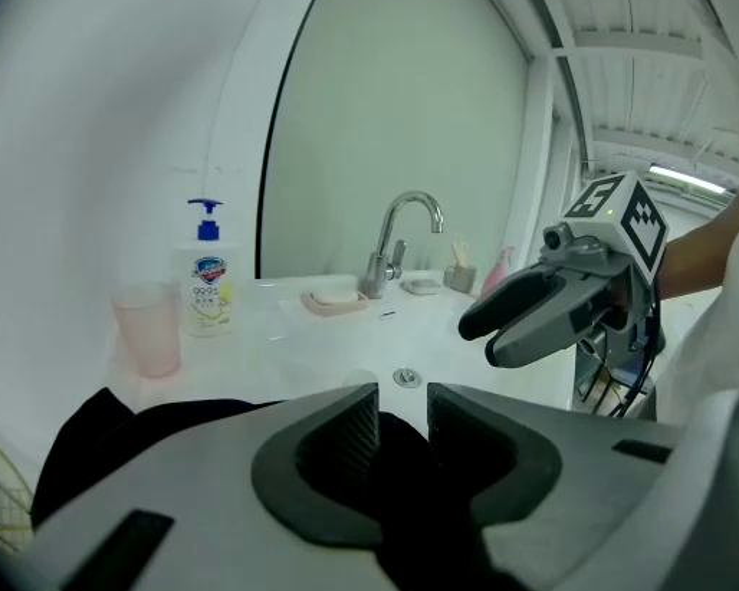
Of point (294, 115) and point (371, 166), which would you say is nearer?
point (294, 115)

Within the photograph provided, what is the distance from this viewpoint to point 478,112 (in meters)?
0.800

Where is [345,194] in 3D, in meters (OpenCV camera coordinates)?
(-0.076, -0.297, 0.612)

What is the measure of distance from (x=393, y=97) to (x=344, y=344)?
0.767 metres

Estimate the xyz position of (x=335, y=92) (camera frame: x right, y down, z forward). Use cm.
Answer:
(-11.5, -55.6, 46.7)

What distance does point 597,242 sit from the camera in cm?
11.0

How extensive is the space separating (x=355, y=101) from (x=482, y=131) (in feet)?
2.568

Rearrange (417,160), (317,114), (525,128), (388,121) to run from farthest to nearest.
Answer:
(525,128) → (417,160) → (388,121) → (317,114)

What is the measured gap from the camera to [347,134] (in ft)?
1.764

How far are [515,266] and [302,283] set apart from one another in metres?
1.526

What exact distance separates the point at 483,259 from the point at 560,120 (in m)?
2.208

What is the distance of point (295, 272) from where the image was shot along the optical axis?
2.006 feet

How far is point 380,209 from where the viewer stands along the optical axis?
70.1 cm

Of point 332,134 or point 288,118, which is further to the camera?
point 332,134

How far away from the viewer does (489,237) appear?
1260 millimetres

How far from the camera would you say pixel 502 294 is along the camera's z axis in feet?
0.614

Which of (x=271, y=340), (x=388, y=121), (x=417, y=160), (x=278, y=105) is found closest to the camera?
(x=271, y=340)

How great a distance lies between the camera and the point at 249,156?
0.322m

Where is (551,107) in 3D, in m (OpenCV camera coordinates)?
(1.390, -1.498, 0.993)

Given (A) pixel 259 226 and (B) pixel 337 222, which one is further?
(B) pixel 337 222

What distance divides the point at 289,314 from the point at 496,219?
4.594ft

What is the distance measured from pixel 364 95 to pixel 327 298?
60.9 cm

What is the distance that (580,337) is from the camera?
4.27 inches
